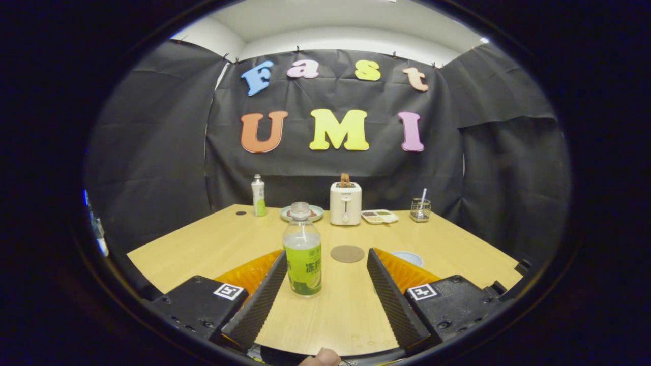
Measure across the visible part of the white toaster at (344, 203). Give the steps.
Physical size ≈ 12.1 cm
Edge pixels: (330, 203), (361, 203)
Size in pixels = 361 − 330 = 31 px
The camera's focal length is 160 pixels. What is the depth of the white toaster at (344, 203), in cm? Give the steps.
Distance = focal length × physical size ÷ size in pixels = 160 × 12.1 ÷ 31 = 62.5 cm
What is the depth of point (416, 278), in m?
0.084
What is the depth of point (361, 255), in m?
0.394
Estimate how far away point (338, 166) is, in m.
0.907
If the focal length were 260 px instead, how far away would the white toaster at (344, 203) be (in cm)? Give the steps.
Distance = focal length × physical size ÷ size in pixels = 260 × 12.1 ÷ 31 = 101.5 cm
